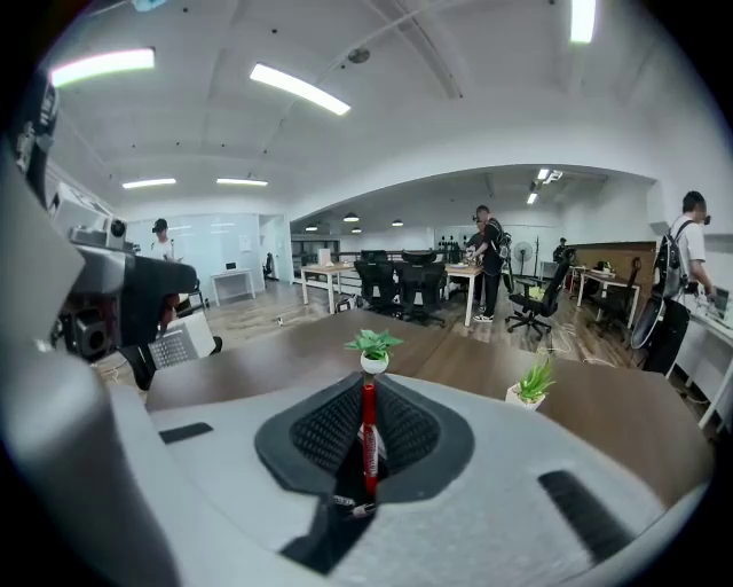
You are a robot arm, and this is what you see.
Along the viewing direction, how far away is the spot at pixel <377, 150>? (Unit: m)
2.74 m.
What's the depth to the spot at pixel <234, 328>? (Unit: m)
2.41 m.
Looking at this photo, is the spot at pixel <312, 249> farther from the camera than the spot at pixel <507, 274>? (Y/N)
Y.
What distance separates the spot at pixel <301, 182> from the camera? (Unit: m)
4.54 m.
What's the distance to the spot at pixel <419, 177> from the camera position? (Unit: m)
2.40 m.
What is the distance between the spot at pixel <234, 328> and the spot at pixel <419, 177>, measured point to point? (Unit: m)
3.88 m.
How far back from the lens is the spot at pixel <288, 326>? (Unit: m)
2.55 m.
